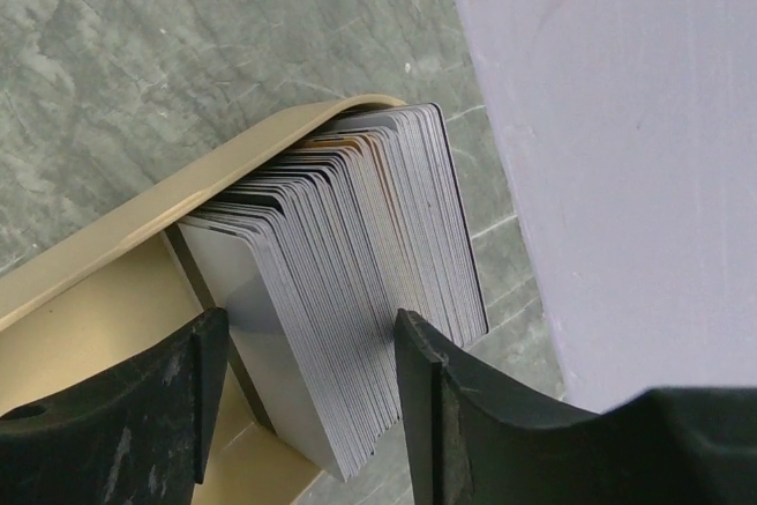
With respect to the gripper, is the tan oval tray @ (x=62, y=272) located on the left or on the right?
left
How far ahead along the tool axis is the credit cards @ (x=374, y=272) from the TCP? [cm]
0.5
Tell me how far into the scene the tan oval tray @ (x=62, y=272) sits, measured from the camera. [cm]
11.5
